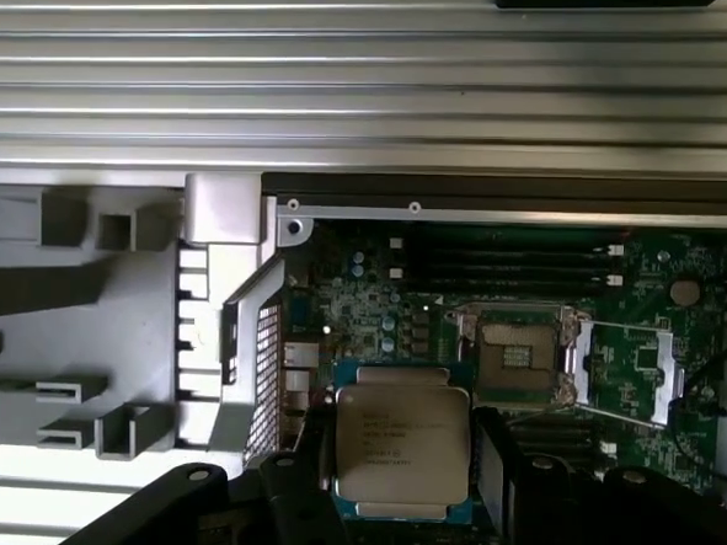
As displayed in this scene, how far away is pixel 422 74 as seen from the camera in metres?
0.371

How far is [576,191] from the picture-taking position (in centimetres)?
19.3

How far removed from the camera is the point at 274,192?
202mm

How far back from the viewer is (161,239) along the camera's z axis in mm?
365

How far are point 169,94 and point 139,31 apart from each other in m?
0.053

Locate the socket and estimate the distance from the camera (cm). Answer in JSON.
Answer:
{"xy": [522, 352], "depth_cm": 34.1}

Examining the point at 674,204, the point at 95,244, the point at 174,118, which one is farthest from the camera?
the point at 174,118

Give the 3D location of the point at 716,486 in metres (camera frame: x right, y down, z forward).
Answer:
(0.253, 0.153, 0.339)

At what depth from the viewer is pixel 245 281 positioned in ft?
0.678

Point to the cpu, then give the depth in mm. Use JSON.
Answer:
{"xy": [402, 442], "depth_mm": 143}

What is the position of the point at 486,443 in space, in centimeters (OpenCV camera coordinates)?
(3.4, 4.7, 13.2)

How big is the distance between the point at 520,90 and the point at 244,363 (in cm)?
29.1

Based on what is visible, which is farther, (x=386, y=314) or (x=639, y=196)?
(x=386, y=314)

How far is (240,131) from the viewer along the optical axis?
0.366 meters

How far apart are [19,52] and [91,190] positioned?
12.2 cm

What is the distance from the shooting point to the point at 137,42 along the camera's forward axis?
370 millimetres

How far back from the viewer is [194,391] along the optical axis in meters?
0.374

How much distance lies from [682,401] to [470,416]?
0.269m

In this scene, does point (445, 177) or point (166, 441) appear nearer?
point (445, 177)
